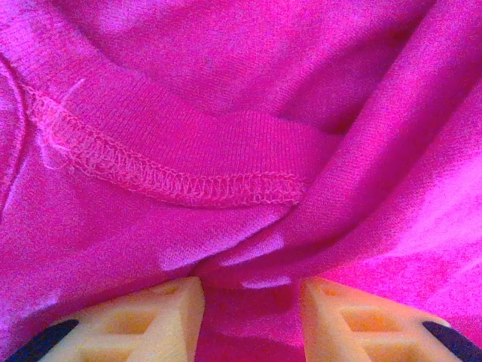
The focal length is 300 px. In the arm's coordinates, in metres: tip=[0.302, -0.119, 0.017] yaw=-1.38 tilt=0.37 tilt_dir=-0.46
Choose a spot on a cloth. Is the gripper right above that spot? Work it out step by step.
Cloth: pixel (253, 146)
Going straight down, the gripper lands at: (248, 292)
Gap right in the image ≈ 0.001 m
Gap up in the image ≈ 0.046 m
Image right, in the arm's axes = (cos(yaw), sin(yaw)) = (cos(-1.38), sin(-1.38)) = (0.190, -0.982)
Image up, in the arm's axes = (-sin(yaw), cos(yaw)) = (0.982, 0.190)
Move = gap right × image right + gap up × image up = 0.001 × (0.190, -0.982) + 0.046 × (0.982, 0.190) = (0.045, 0.008) m
Target = tip + move = (0.302, -0.119) + (0.045, 0.008) = (0.347, -0.111) m
Length of the move = √(0.045² + 0.008²) = 0.046 m
Lined up (within 0.02 m)? 0.046 ≥ 0.02, so no
